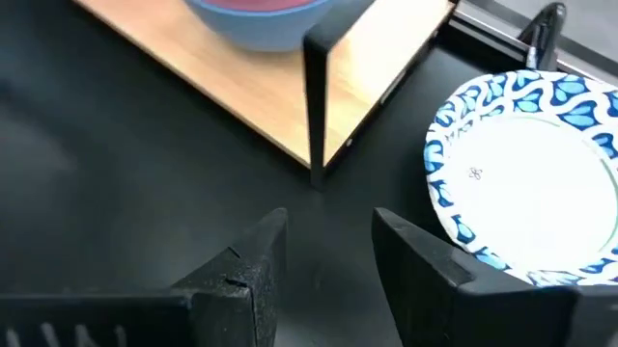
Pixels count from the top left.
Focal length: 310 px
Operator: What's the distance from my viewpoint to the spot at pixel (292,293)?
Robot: ~246 mm
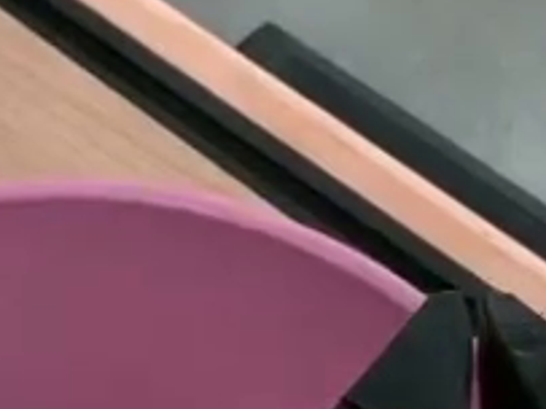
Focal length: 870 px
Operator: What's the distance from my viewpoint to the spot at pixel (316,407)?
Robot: ~125 mm
